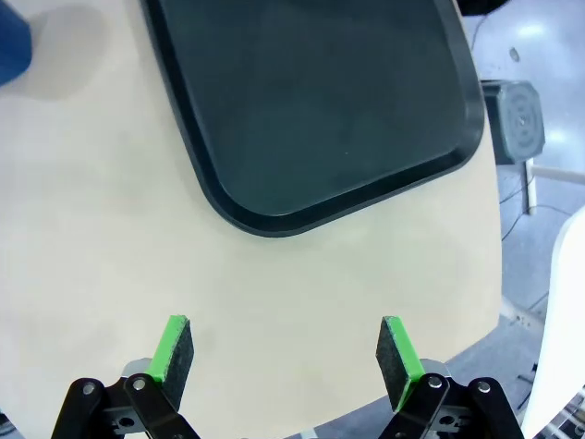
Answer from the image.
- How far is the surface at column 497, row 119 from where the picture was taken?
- 33.2 in
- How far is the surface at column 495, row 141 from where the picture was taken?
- 35.0 in
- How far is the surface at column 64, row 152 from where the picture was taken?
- 8.1 in
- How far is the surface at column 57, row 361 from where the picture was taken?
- 9.2 in
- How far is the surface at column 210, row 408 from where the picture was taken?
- 11.1 in
